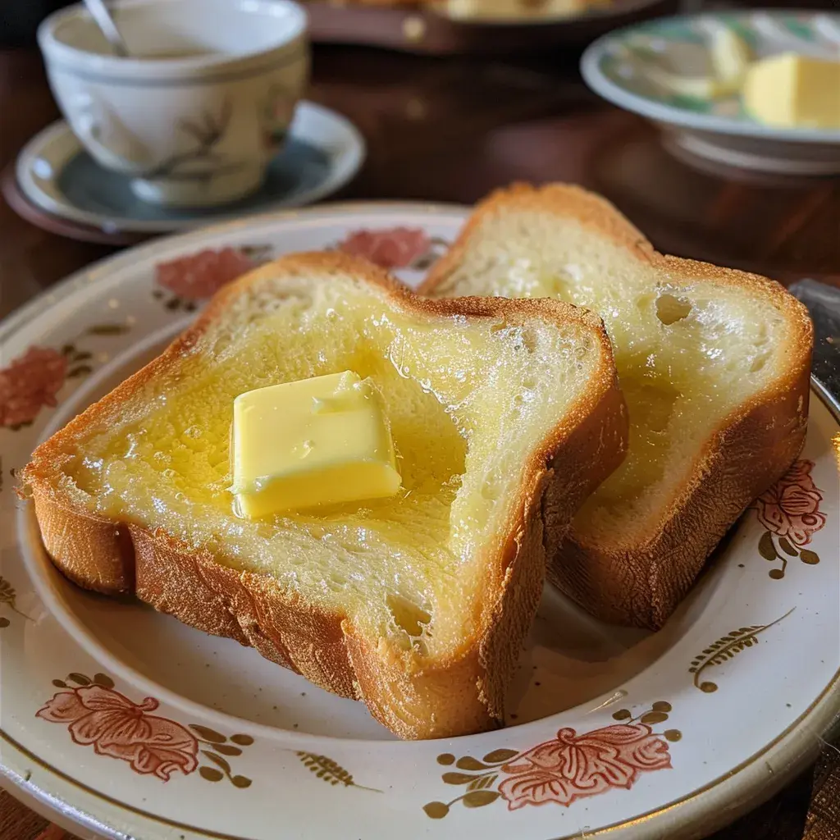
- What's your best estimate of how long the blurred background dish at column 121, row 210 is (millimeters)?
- 130 mm.
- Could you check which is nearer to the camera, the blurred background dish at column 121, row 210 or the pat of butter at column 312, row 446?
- The pat of butter.
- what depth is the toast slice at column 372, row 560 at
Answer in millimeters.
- 267 mm.
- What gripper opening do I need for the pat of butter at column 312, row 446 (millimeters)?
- 35 mm.
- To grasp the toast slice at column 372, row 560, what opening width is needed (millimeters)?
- 105 mm.
